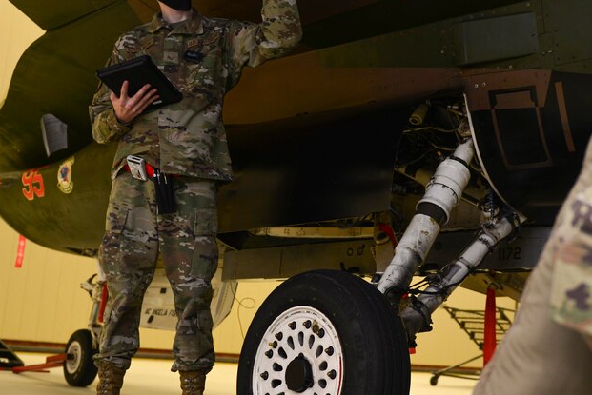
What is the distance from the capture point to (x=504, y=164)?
257 centimetres

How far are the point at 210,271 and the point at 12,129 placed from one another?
8.77 ft

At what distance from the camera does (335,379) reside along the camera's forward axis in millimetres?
2384

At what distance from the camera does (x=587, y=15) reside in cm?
239

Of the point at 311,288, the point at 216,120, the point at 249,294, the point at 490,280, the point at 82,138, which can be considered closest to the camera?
the point at 311,288

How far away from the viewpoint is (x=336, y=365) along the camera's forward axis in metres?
2.39

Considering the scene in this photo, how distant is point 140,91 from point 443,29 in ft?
3.86

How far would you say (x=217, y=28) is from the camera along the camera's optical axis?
10.3 feet

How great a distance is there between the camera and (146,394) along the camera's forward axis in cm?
557

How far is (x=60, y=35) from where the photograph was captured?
4307 mm

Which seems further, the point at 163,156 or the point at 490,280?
the point at 490,280

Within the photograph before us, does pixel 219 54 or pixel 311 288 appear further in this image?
pixel 219 54

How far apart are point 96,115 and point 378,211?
127 centimetres

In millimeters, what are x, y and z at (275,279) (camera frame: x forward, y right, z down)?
(4429, -111, 478)

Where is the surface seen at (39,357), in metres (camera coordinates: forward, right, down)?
(10.18, -3.28, 2.08)

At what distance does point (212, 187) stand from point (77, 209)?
5.38ft

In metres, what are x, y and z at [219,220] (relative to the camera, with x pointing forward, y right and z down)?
(3.42, -0.33, 0.10)

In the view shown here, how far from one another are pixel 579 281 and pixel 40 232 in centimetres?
448

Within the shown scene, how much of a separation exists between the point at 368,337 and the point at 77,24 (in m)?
2.67

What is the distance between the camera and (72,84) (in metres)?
4.57

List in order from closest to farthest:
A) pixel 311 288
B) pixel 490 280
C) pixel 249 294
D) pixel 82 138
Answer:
1. pixel 311 288
2. pixel 490 280
3. pixel 82 138
4. pixel 249 294

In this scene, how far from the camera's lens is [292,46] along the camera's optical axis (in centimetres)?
285

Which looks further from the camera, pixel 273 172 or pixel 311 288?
pixel 273 172
